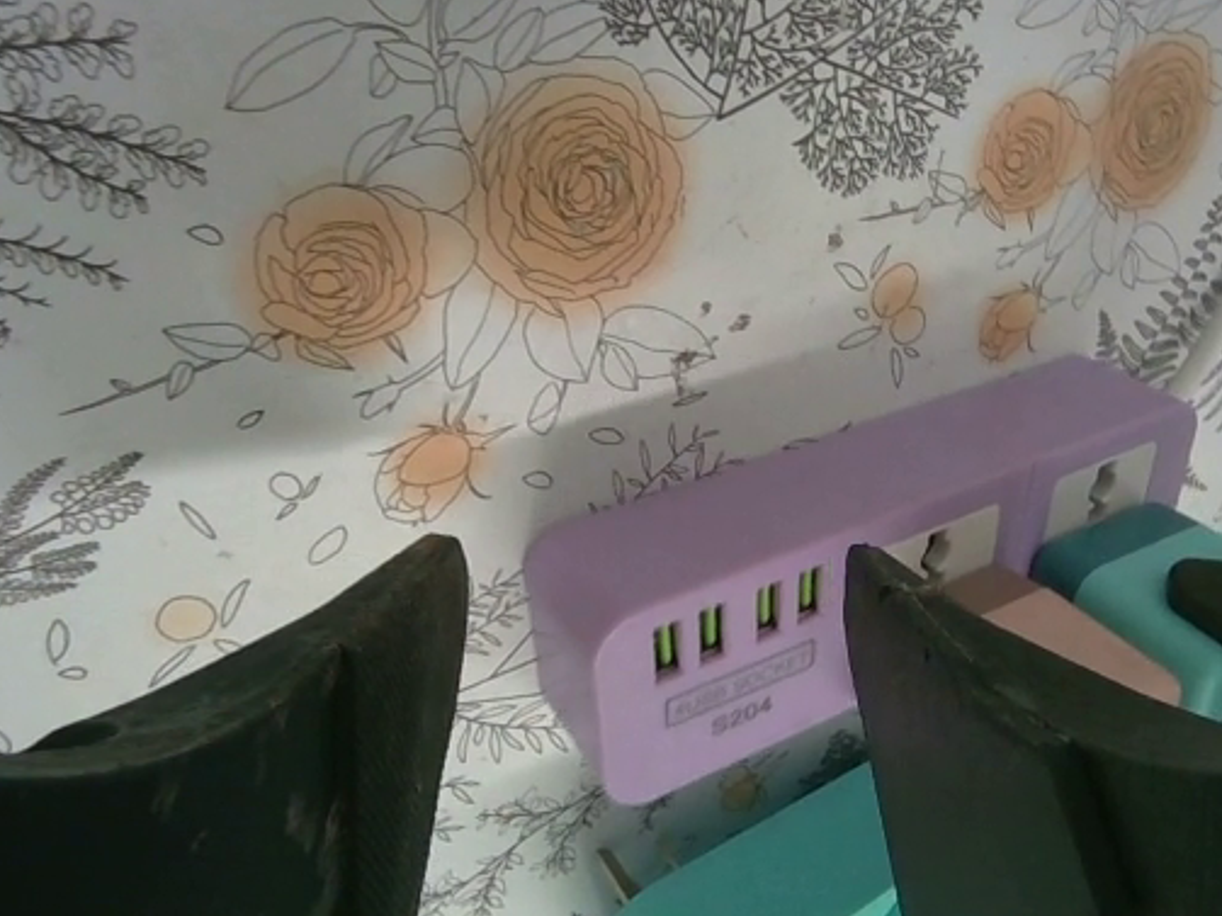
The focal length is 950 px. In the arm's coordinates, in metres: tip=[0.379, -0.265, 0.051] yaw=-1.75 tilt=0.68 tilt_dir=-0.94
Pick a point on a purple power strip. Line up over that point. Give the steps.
Purple power strip: at (623, 572)
Spot straight below the gripper: (552, 466)
Error right in the image ≈ 0.004 m
Error up in the image ≈ -0.013 m
Image right, in the arm's axes = (cos(yaw), sin(yaw)) = (cos(-1.75), sin(-1.75)) = (-0.178, -0.984)
Image up, in the arm's axes = (-sin(yaw), cos(yaw)) = (0.984, -0.178)
Move = error right * image right + error up * image up = 0.004 * (-0.178, -0.984) + (-0.013) * (0.984, -0.178) = (-0.014, -0.002) m
Target = tip + move = (0.379, -0.265) + (-0.014, -0.002) = (0.365, -0.267) m
Distance to move = sqrt((-0.014)^2 + (-0.002)^2) = 0.014 m
Lined up already (within 0.02 m)? 0.014 < 0.02, so yes
